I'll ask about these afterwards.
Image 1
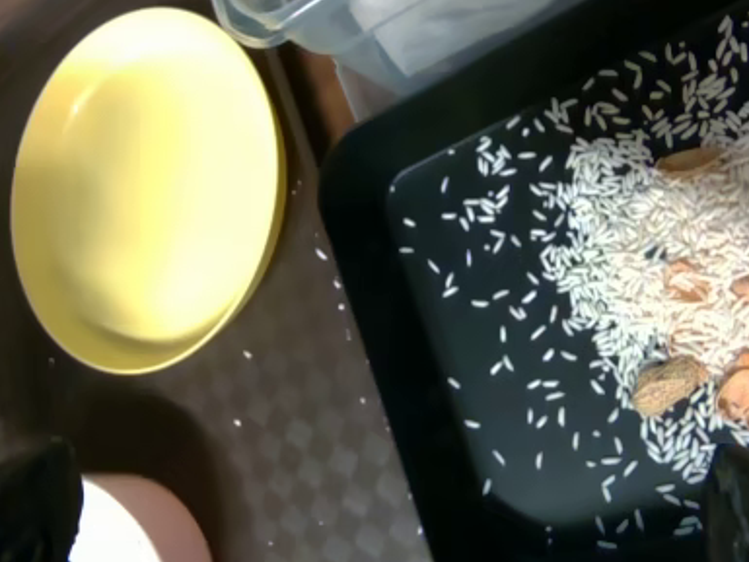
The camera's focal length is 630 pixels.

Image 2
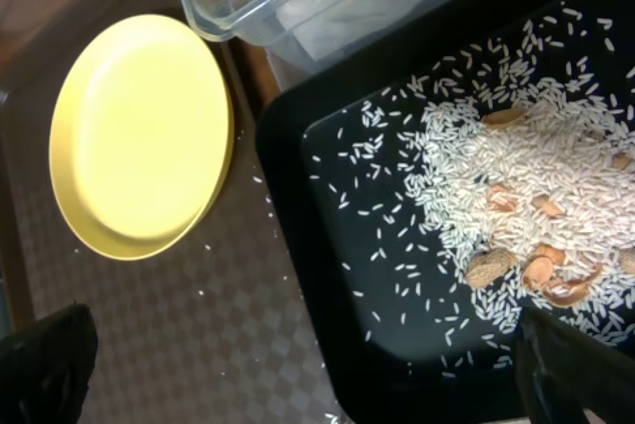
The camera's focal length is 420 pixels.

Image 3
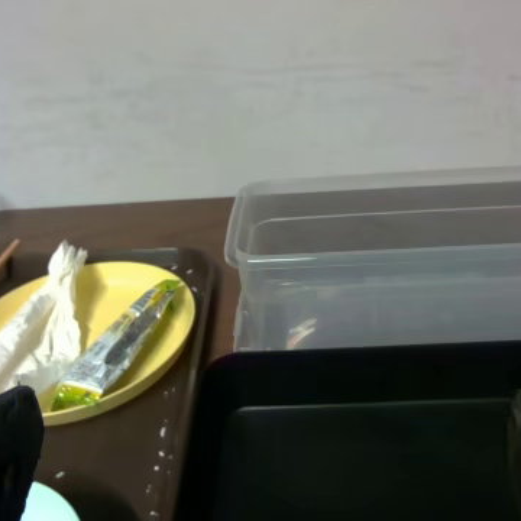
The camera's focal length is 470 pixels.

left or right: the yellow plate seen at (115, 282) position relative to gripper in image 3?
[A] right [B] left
[B] left
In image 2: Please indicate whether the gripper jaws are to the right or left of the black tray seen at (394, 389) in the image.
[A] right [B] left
[B] left
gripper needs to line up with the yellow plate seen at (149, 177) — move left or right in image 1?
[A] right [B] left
[B] left
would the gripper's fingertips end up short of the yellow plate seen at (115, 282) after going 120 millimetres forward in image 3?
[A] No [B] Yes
[B] Yes
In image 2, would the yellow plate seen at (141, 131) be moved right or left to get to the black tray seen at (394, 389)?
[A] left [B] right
[B] right
